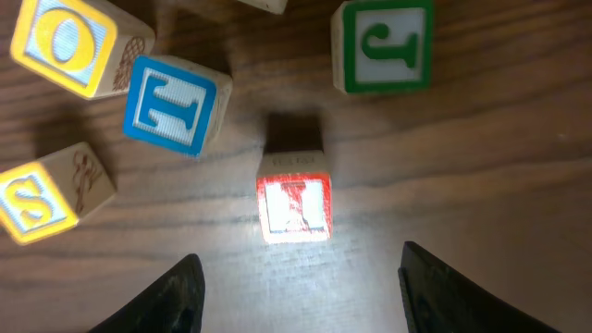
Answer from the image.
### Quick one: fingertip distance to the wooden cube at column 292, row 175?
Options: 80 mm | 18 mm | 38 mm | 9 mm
38 mm

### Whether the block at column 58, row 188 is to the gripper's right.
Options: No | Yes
No

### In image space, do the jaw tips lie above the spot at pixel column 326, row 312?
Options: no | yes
yes

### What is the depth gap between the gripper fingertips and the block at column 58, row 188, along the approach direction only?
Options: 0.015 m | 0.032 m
0.032 m

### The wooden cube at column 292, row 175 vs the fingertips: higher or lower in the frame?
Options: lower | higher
higher

